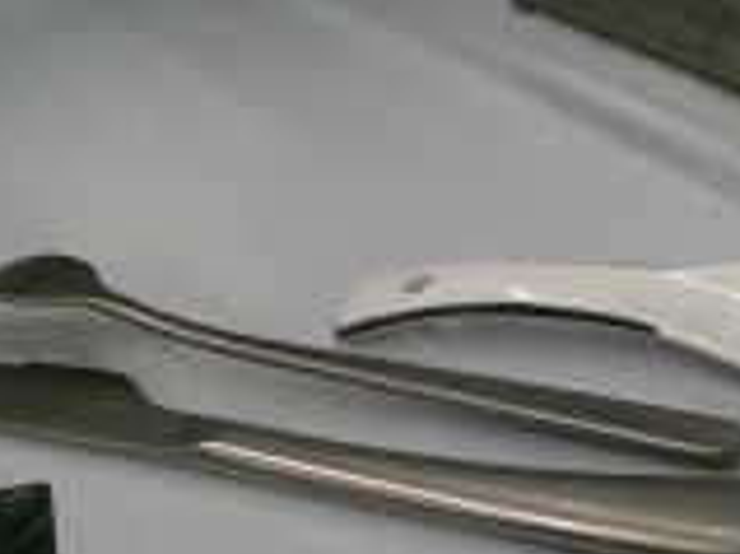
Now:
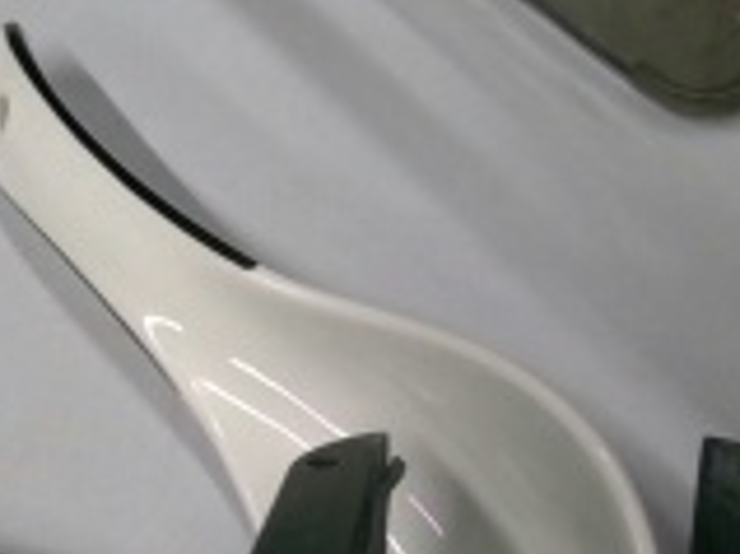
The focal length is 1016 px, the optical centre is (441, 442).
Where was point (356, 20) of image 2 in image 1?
[694, 141]
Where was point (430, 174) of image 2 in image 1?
out of view
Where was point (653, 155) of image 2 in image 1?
out of view
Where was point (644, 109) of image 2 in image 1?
out of view
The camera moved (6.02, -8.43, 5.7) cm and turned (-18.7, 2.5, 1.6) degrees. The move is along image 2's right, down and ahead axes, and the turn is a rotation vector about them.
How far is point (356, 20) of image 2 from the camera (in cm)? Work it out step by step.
Match in image 1: (694, 141)
Lens distortion: small
With the camera's turn undone = (694, 141) rotated by (18.7, -2.5, -1.6) degrees = (672, -277)
Parallax in x = 672 − 356 = 316 px
Pixels from centre = 672 − 441 = 231 px
Depth = (focal length × move right − pixels from centre × move ahead) ÷ parallax = (1016 × 6.02 − 231 × 5.7) ÷ 316 = (6116.32 − 1316.7) ÷ 316 = 4799.62 ÷ 316 = 15.2 cm
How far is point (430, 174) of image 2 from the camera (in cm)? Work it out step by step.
Match in image 1: out of view, so can't triangulate
Depth ≈ 13.7 cm
